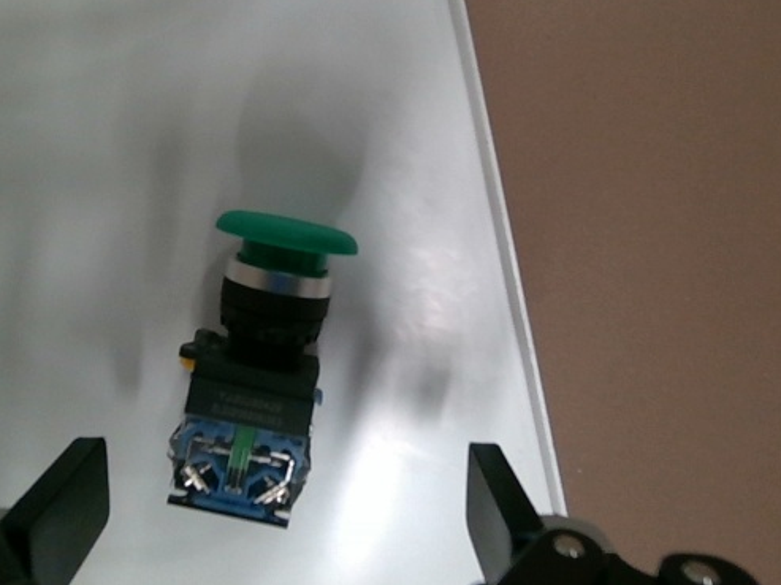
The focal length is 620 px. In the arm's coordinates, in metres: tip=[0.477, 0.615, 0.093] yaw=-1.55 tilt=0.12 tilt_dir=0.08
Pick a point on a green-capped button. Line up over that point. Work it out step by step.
Green-capped button: at (259, 359)
Going straight down, the gripper lands at: (293, 456)
Gap right in the image ~ -0.009 m
Gap up in the image ~ 0.025 m
Image right, in the arm's axes = (cos(yaw), sin(yaw)) = (cos(-1.55), sin(-1.55)) = (0.021, -1.000)
Image up, in the arm's axes = (-sin(yaw), cos(yaw)) = (1.000, 0.021)
Move = gap right * image right + gap up * image up = -0.009 * (0.021, -1.000) + 0.025 * (1.000, 0.021) = (0.025, 0.010) m
New position = tip + move = (0.477, 0.615) + (0.025, 0.010) = (0.502, 0.625) m
Distance to move = sqrt(0.025**2 + 0.010**2) = 0.027 m
Lined up before moving (within 0.02 m)? 0.027 >= 0.02, so no
